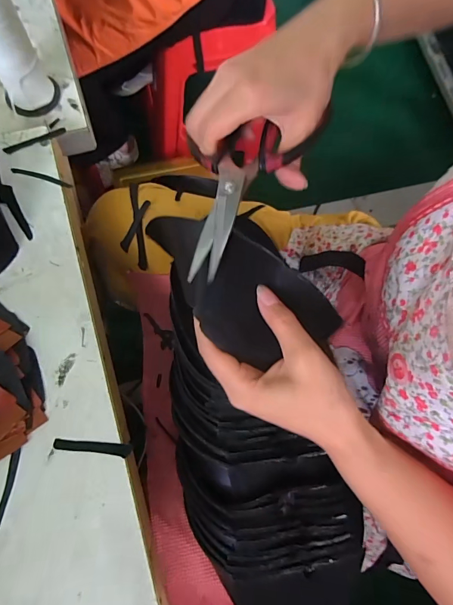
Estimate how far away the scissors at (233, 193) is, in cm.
25.7
